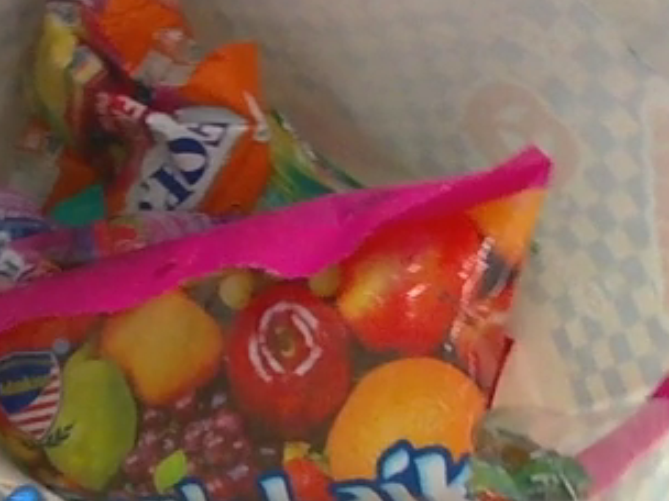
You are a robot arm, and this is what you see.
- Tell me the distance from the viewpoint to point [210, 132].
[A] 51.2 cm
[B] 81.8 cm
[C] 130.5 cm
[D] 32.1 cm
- D
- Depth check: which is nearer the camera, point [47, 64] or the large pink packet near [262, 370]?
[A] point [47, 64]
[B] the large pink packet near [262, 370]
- B
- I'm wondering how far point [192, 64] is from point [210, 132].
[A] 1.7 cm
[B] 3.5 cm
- B
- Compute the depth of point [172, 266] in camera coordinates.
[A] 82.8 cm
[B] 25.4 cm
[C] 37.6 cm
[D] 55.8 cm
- B
